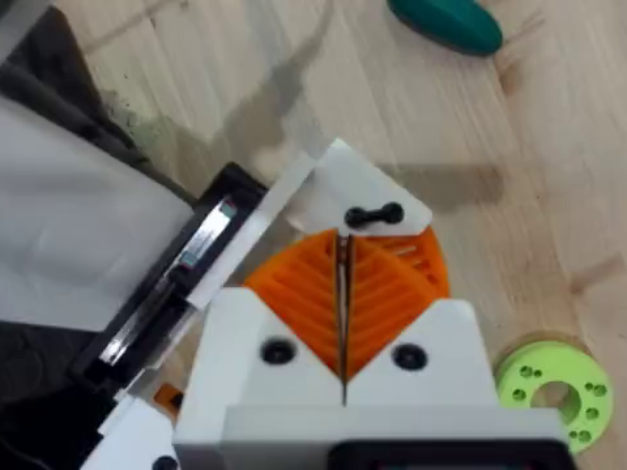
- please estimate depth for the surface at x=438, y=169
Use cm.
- 36.0 centimeters
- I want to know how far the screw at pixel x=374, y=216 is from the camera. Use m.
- 0.183 meters
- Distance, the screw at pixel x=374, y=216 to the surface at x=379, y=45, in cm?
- 21.7 centimeters
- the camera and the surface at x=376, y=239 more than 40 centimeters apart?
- no
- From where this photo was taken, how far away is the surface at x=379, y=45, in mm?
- 352 millimeters
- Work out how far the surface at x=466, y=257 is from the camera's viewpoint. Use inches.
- 14.4 inches
